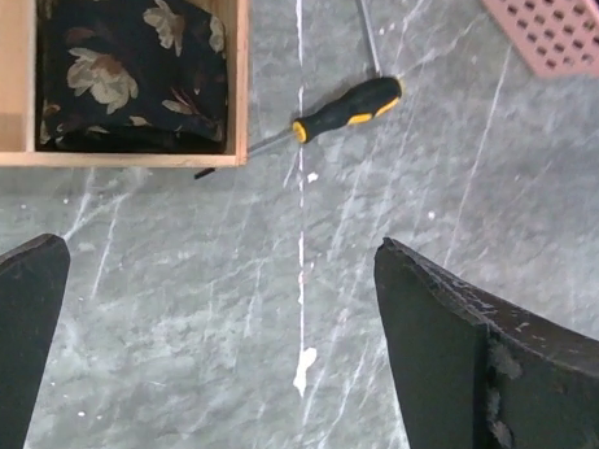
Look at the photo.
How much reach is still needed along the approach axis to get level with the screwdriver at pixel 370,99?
20.1 cm
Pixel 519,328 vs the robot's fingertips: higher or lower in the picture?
lower
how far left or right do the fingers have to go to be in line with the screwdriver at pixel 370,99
9.1 cm to the right
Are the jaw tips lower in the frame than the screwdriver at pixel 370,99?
yes
